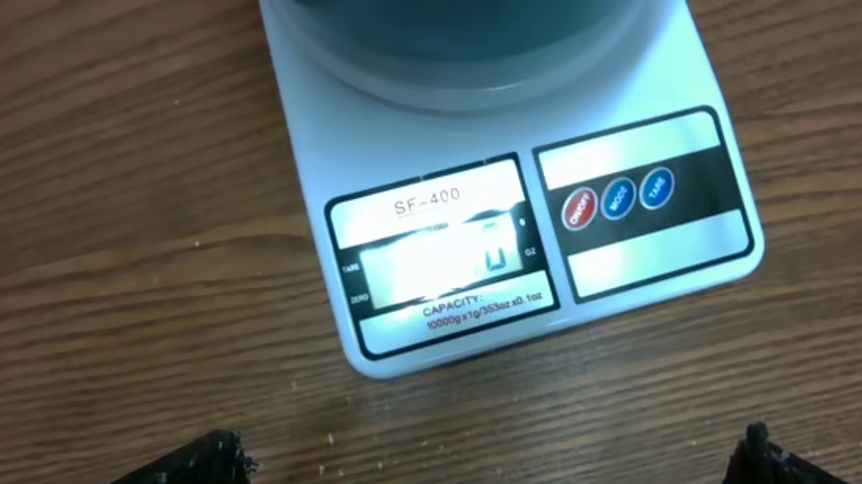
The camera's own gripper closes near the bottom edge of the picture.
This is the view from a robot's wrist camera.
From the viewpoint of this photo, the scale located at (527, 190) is 18 centimetres away.
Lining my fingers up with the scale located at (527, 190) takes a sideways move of 1 centimetre to the right.
